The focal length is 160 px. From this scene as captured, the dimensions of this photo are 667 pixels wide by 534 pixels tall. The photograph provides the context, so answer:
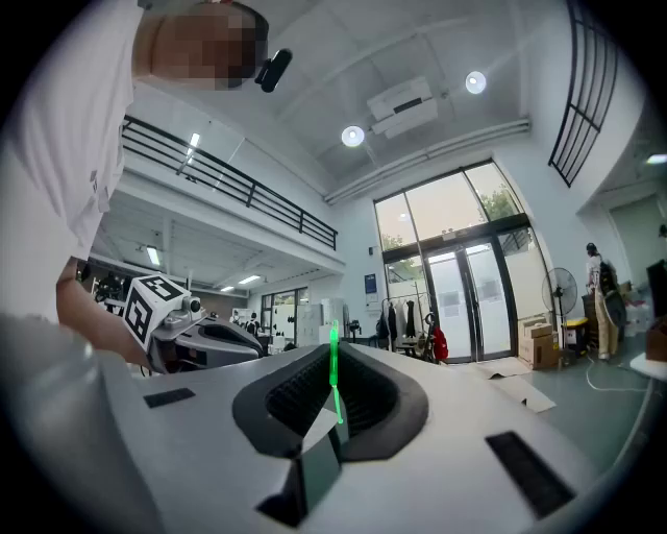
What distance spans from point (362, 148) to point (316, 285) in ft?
14.095

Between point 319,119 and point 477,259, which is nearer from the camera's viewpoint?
point 477,259

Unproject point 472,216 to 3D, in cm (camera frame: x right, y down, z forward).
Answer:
(319.9, -114.4, 286.5)

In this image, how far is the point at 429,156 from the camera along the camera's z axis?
3.243 metres

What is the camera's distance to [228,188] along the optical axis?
235.4cm

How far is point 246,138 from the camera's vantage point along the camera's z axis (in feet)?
9.137

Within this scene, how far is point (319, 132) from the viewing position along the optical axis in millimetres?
3448

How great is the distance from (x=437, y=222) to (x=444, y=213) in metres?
0.317

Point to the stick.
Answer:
[335, 362]

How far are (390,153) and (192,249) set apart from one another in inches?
230.24

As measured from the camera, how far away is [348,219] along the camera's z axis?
4.710 metres

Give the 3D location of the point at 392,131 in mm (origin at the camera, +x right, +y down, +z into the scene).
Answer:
(1443, -3332, 3090)

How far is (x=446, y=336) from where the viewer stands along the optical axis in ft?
8.894

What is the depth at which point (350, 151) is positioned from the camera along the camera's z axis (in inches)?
158.55

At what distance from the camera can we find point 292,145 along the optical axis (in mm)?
3693

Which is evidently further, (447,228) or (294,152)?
(294,152)

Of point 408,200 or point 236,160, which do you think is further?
point 408,200

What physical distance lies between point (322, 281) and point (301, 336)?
5.567ft
